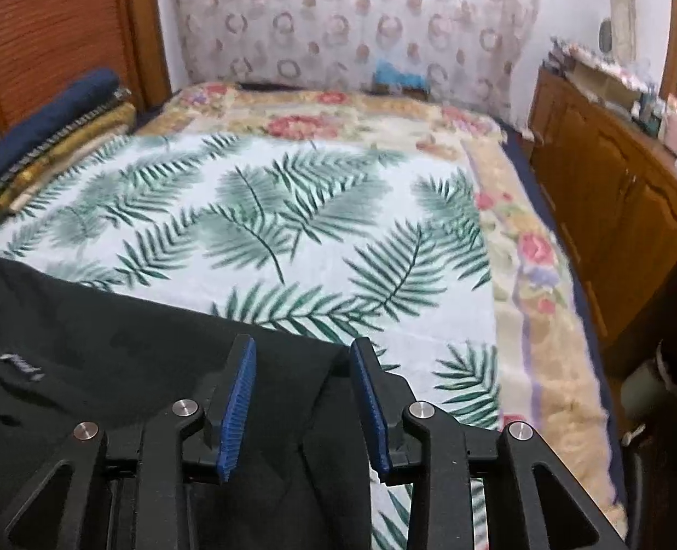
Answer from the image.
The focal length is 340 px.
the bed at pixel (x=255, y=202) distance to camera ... 30.8 centimeters
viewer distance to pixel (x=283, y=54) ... 172.3 centimeters
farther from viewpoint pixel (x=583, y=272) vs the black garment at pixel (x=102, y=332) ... pixel (x=583, y=272)
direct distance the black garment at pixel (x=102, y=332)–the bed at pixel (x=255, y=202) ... 18.3 centimeters
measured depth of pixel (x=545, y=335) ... 51.7 centimeters
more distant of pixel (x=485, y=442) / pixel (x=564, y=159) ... pixel (x=564, y=159)
